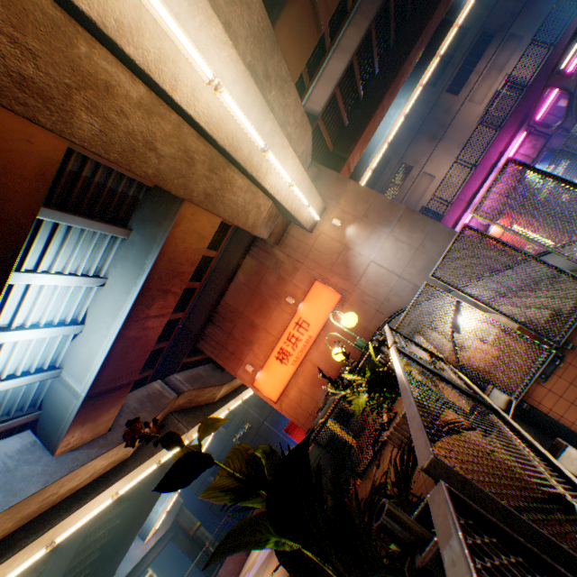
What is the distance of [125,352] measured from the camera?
986 centimetres

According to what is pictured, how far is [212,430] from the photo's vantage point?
193 centimetres

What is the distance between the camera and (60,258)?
25.5 ft

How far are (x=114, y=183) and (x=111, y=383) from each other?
675 centimetres

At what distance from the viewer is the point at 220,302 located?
59.4ft

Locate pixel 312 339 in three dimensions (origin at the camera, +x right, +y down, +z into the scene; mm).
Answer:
(1225, 2611, 14789)

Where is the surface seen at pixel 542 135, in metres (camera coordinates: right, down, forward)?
(13.49, -8.12, 15.34)

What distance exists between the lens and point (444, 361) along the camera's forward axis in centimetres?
517

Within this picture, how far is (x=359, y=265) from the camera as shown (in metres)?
14.4

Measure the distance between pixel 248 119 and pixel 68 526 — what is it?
1419cm

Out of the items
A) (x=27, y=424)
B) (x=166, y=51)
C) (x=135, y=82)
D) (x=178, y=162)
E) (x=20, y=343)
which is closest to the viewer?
(x=166, y=51)

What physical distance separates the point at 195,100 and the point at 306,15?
20.0ft

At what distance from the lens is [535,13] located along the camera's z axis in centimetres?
3369

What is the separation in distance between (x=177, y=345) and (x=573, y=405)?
17.1 m

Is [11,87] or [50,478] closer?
[11,87]

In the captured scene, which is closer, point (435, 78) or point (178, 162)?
point (178, 162)

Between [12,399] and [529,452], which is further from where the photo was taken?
[12,399]

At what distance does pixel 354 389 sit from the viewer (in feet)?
16.3

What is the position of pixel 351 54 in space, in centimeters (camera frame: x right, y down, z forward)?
(323, -1208, 1489)

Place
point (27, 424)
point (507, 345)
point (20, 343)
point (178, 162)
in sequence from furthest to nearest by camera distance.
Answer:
point (27, 424)
point (20, 343)
point (178, 162)
point (507, 345)

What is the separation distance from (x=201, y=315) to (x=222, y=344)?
2.20 meters

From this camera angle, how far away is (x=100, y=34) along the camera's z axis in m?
3.77

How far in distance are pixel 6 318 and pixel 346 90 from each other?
18.9m
